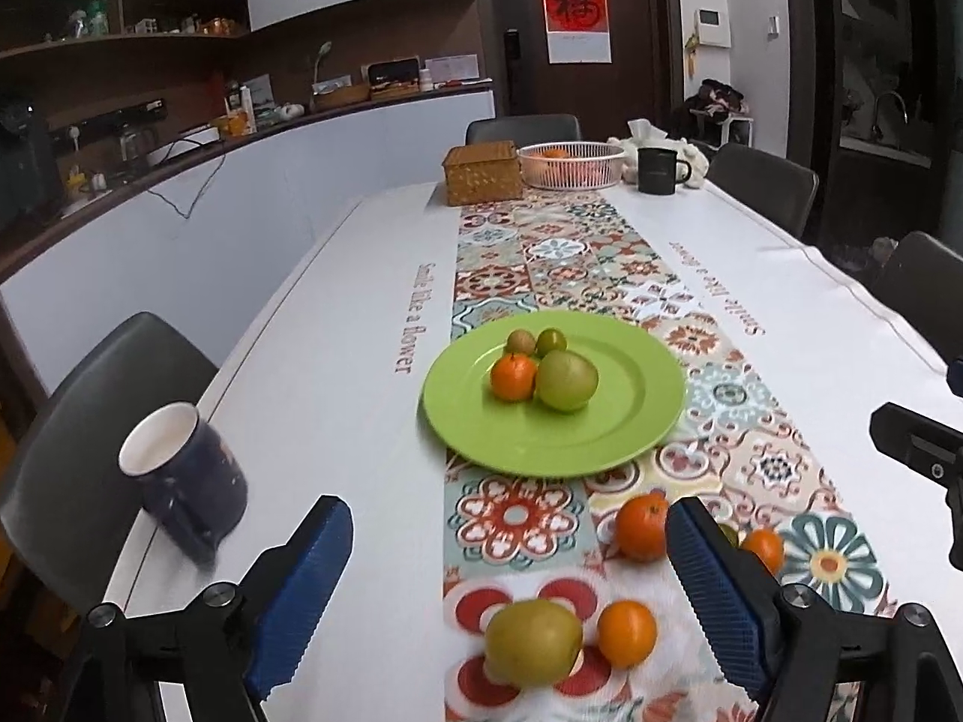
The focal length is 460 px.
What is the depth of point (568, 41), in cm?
190.8
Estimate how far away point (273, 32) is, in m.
1.504
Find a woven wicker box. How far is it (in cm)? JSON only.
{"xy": [482, 172], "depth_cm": 88.3}
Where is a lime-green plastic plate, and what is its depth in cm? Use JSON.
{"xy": [636, 405], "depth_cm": 37.1}
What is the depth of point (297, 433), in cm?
39.1
